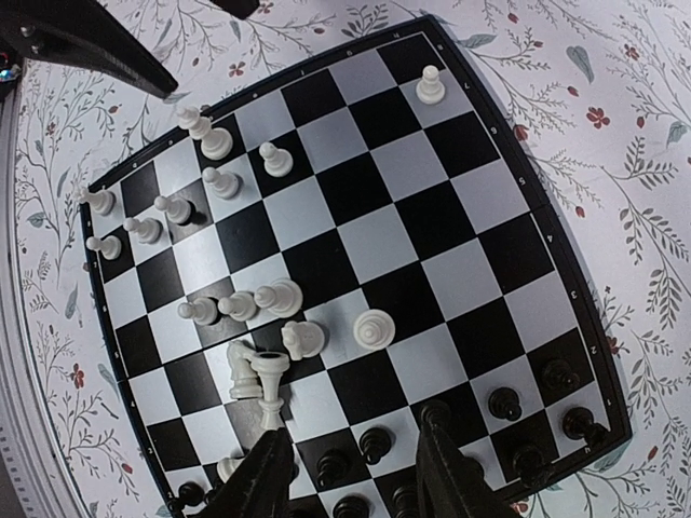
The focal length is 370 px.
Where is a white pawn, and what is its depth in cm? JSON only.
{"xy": [276, 159], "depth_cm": 18.4}
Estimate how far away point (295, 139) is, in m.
0.197
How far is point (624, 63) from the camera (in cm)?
18.8
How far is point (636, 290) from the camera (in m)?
0.170
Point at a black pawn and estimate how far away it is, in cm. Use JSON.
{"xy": [504, 404], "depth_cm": 15.6}
